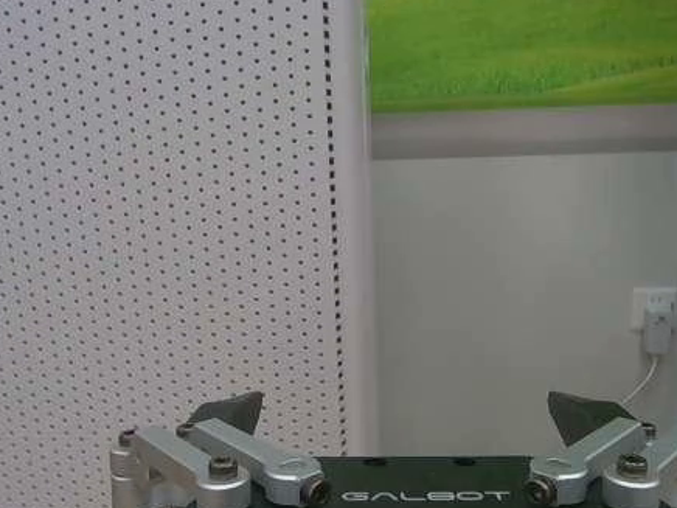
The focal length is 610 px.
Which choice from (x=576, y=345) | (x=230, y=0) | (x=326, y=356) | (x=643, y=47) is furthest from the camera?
(x=576, y=345)

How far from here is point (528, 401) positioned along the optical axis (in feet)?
3.902

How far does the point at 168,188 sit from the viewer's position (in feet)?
2.112

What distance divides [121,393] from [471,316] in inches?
27.05

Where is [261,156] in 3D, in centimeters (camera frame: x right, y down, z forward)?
(-7.7, -9.9, 62.6)

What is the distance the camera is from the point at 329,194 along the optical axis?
0.629 m

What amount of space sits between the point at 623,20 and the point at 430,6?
333 mm

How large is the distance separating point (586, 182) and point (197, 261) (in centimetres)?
75.3

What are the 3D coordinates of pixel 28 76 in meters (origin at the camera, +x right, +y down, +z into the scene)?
(-0.312, -0.179, 0.636)

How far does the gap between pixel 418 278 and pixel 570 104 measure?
1.376 feet

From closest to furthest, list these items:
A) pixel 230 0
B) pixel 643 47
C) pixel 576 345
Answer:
pixel 230 0 → pixel 643 47 → pixel 576 345

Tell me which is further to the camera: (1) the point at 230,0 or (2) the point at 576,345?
(2) the point at 576,345

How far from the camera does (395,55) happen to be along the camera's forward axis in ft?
3.569

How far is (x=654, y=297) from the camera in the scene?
1.109 metres

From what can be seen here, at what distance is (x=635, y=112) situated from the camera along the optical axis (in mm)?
1055

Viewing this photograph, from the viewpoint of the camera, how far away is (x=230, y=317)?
66.6 centimetres

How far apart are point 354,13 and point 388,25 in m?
0.510

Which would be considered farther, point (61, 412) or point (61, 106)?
point (61, 412)

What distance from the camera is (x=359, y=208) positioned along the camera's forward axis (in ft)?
2.120

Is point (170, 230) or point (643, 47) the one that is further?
point (643, 47)

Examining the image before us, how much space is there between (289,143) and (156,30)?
170 mm

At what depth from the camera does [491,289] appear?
3.786ft

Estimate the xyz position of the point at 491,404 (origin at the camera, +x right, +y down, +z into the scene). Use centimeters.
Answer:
(30.6, 30.2, 120.1)
